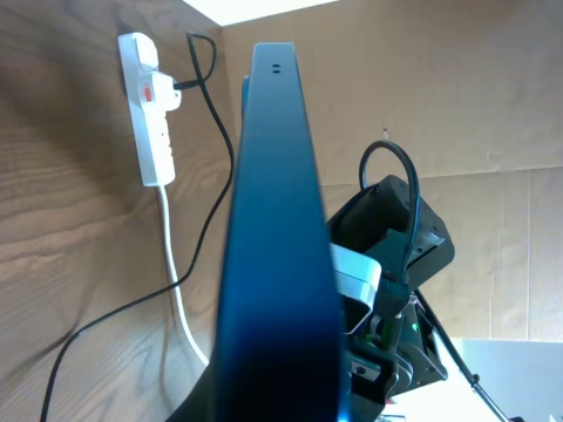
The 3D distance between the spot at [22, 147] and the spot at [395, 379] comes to 0.356 meters.
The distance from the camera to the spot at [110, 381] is 0.430 meters.
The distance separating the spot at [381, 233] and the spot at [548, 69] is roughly 0.811 meters.
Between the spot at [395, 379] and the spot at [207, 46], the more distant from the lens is the spot at [207, 46].
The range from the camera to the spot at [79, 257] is 0.393 meters.
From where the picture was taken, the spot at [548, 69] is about 0.814 meters away.
